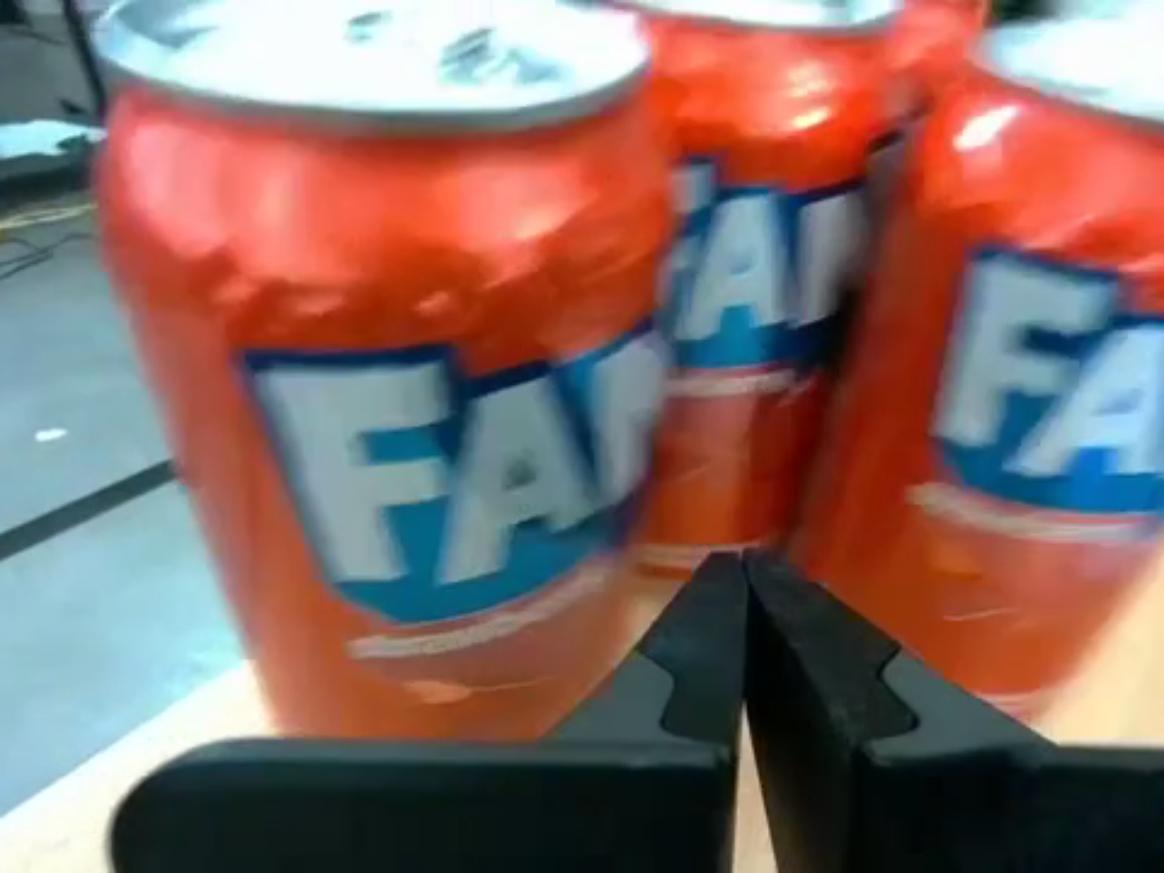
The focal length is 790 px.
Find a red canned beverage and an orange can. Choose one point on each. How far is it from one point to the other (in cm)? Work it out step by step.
Red canned beverage: pixel (386, 173), depth ~ 6.4 cm
Orange can: pixel (767, 83), depth ~ 11.6 cm
Difference in the image plane ~ 4.9 cm
Depth difference = 11.6 - 6.4 = 5.2 cm
Straight-line distance = sqrt(difference in the image plane**2 + depth difference**2) = sqrt(4.9**2 + 5.2**2) = 7.1 cm
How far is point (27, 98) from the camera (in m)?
2.58
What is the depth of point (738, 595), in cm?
8.8
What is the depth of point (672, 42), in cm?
11.7
